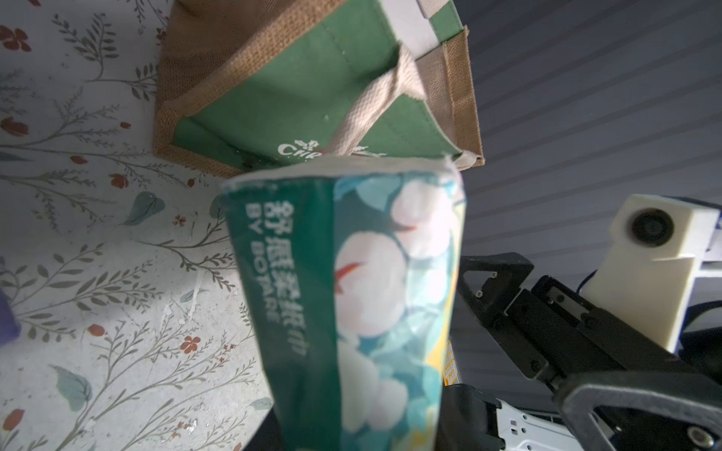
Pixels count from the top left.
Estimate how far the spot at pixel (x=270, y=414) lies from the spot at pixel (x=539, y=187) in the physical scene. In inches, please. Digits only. 26.0
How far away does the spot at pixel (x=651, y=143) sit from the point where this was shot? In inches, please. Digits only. 18.3
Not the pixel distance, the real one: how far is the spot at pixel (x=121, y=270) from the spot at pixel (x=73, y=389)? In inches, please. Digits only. 2.9
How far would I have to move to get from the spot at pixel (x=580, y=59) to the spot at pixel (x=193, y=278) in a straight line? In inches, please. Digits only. 28.7
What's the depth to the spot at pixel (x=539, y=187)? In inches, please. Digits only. 22.1
